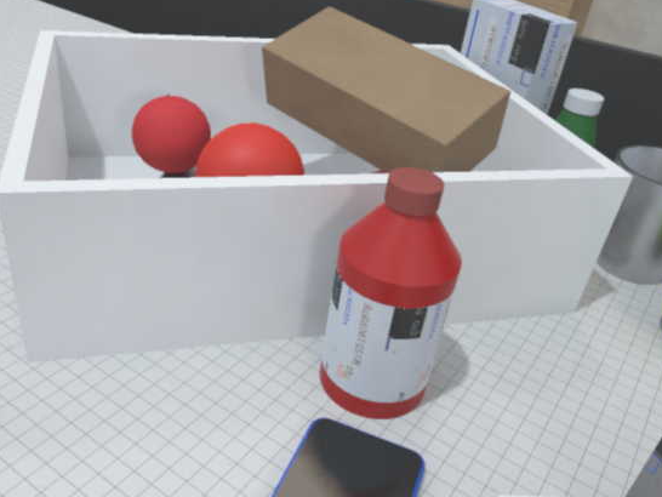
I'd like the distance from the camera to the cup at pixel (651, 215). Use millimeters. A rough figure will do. 521 mm.
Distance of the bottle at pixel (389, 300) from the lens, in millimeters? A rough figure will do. 343 mm.
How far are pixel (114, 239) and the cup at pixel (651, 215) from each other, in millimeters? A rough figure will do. 411 mm.
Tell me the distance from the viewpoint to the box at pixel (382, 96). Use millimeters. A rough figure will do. 493 mm.
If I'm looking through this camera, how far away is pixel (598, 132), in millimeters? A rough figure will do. 830 mm.
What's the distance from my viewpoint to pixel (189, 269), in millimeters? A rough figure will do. 389 mm.
